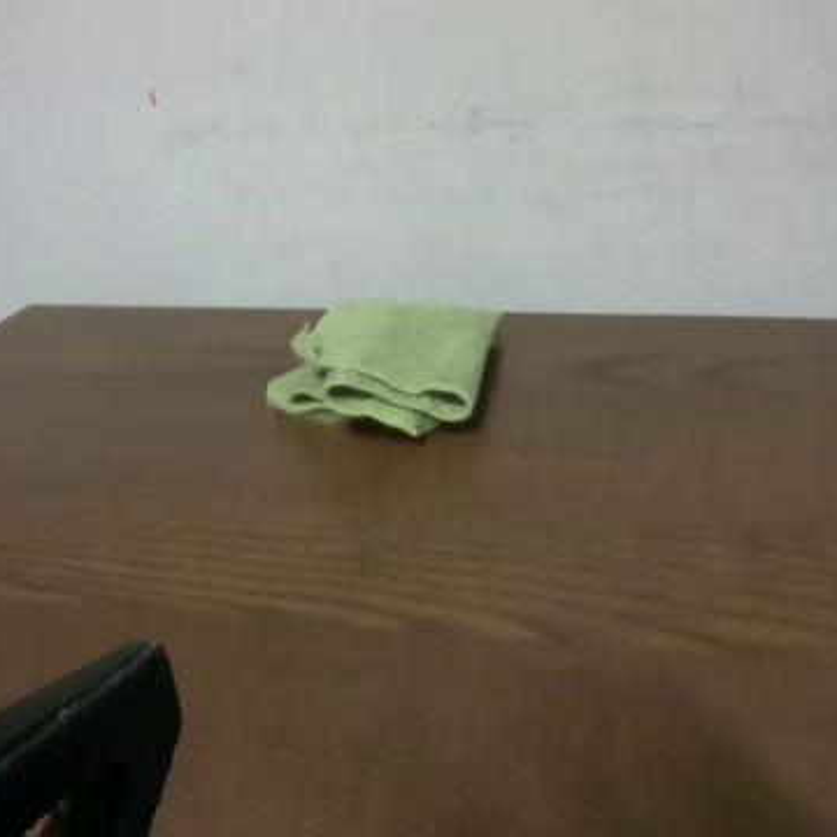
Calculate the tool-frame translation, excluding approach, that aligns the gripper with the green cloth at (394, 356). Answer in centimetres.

left by 7.7, then down by 10.3

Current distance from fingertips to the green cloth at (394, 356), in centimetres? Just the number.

40.0

